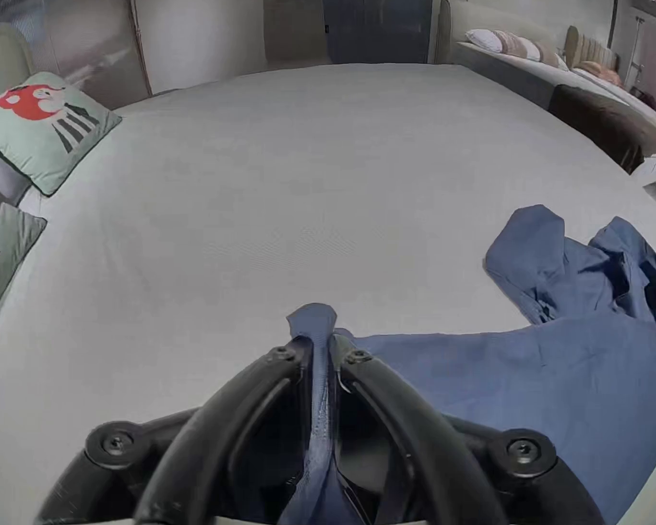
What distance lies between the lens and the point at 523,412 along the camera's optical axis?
0.526 feet

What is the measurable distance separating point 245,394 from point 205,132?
59.6 centimetres

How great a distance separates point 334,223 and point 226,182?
0.19 m

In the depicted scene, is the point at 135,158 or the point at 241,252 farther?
the point at 135,158

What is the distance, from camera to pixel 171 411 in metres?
0.19

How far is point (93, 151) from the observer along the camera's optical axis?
20.81 inches

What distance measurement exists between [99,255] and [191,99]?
65.4 cm

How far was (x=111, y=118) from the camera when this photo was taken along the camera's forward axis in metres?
0.60

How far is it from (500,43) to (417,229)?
272.4cm

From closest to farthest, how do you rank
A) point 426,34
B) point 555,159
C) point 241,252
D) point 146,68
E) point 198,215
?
point 241,252 < point 198,215 < point 555,159 < point 146,68 < point 426,34

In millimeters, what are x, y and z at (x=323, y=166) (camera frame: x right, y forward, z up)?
(-7, 399, 146)

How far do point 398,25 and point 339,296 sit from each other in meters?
2.88

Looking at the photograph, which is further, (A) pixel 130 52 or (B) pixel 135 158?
(A) pixel 130 52

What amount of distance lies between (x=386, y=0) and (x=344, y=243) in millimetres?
2771

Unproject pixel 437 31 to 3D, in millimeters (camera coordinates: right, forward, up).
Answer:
(1150, 1947, 2313)

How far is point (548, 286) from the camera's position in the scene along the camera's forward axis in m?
0.23

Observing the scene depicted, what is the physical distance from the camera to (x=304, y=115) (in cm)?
53.2

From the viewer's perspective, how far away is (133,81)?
1.42m

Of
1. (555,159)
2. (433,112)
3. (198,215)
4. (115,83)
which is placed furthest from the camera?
(115,83)

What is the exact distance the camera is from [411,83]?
70.1 centimetres

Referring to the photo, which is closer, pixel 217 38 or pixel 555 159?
pixel 555 159

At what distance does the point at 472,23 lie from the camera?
168.6 cm

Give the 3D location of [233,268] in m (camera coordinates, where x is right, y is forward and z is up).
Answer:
(-0.102, 0.285, -0.008)
